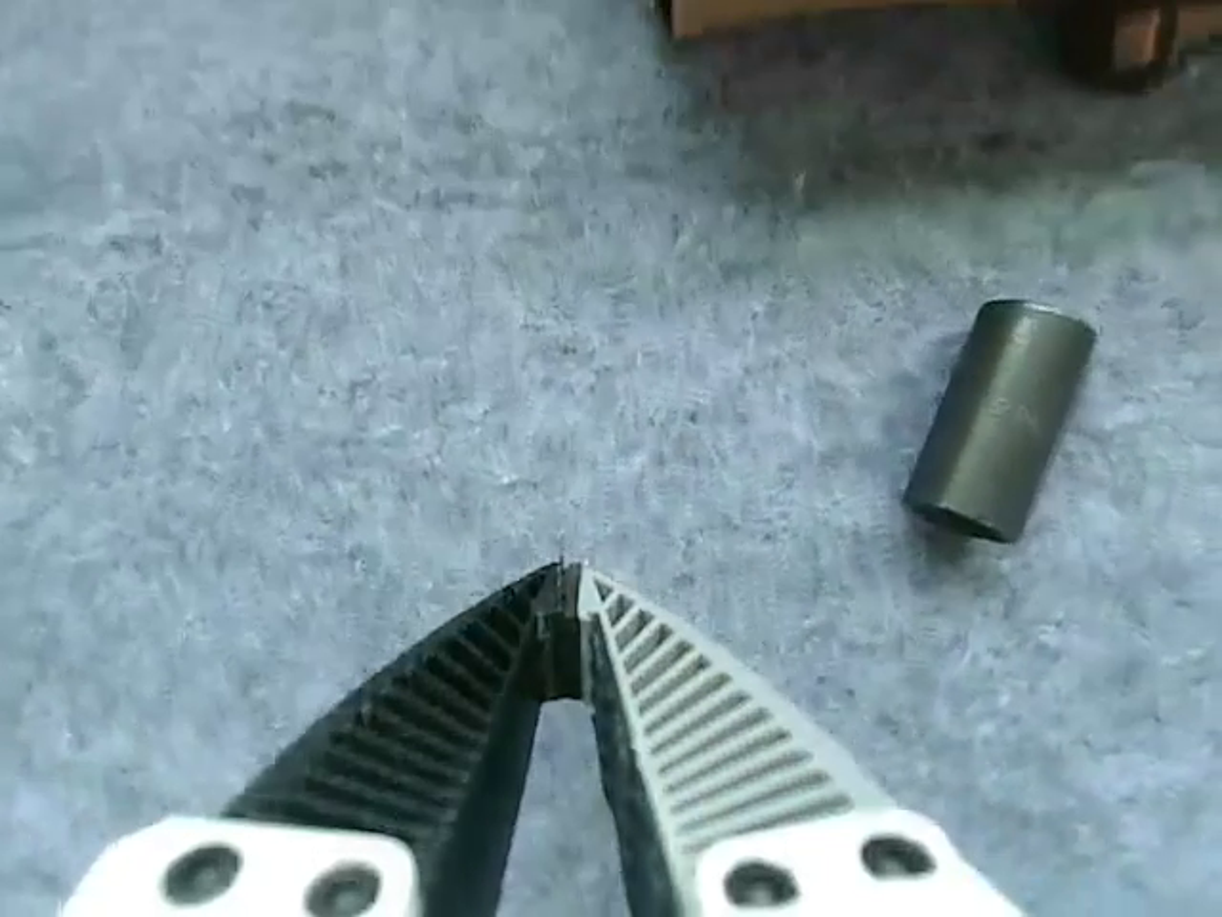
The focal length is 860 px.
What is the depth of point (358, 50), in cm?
14.6
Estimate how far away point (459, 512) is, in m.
0.137
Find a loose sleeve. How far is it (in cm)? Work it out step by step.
Location: (997, 423)
Edges: (955, 528), (1046, 307)
Size in pixels = sqrt((1046 - 955)^2 + (528 - 307)^2) = 239 px
Physical size: about 3.3 cm
Depth = focal length * physical size / size in pixels = 860 * 3.3 / 239 = 11.9 cm
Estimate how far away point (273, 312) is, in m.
0.142
